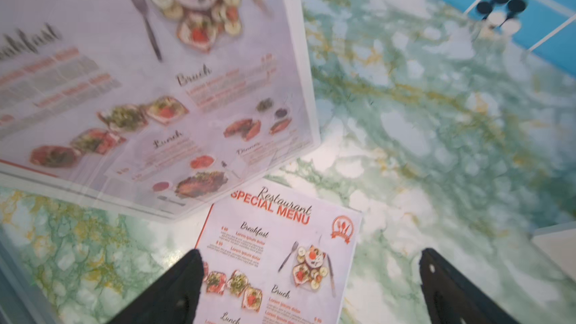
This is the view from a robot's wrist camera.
Q: Advance the TCP 4 centimetres along its approach direction: would it remain short of the menu at (141, 86)? (Y/N)
A: Y
Q: Left of the end effector or right of it, where's the menu at (141, 86)?
A: left
Q: Robot, how far up or down in your own frame do you need to shift to line up with the menu at (141, 86)? Roughly is fine. Don't use digits.
A: up five centimetres
